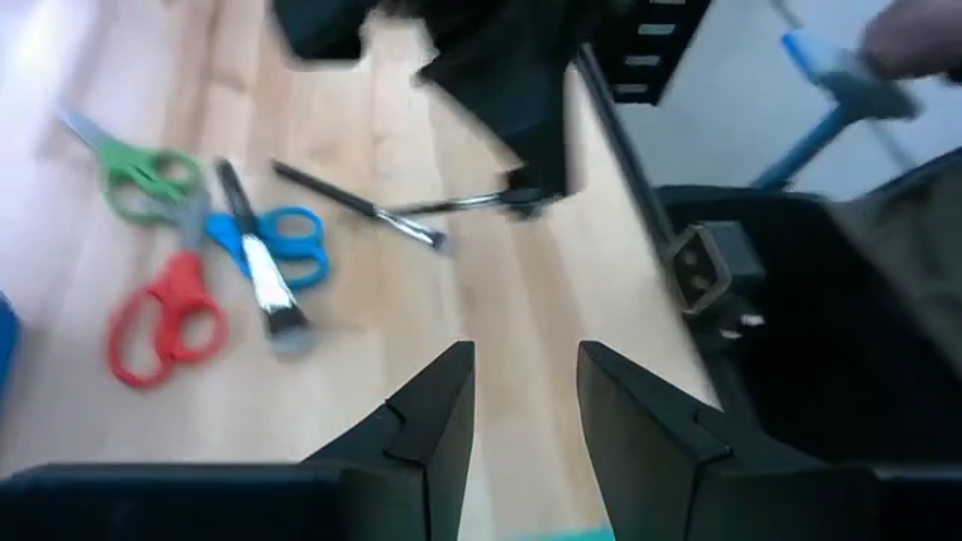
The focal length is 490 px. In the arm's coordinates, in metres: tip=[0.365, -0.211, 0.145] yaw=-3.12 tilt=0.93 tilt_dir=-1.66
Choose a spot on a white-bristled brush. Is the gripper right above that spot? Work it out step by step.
White-bristled brush: pixel (257, 256)
Spot straight below the gripper: (461, 485)
Gap right in the picture ≈ -0.124 m
Gap up in the picture ≈ 0.121 m
Picture right, in the arm's axes = (cos(yaw), sin(yaw)) = (cos(-3.12), sin(-3.12)) = (-1.000, -0.022)
Picture up, in the arm's axes = (-sin(yaw), cos(yaw)) = (0.022, -1.000)
Move = gap right · picture right + gap up · picture up = -0.124 · (-1.000, -0.022) + 0.121 · (0.022, -1.000) = (0.127, -0.118) m
Goal = tip + move = (0.365, -0.211) + (0.127, -0.118) = (0.492, -0.329) m
Length of the move = √(0.127² + (-0.118)²) = 0.173 m
Lined up (within 0.02 m)? 0.173 ≥ 0.02, so no
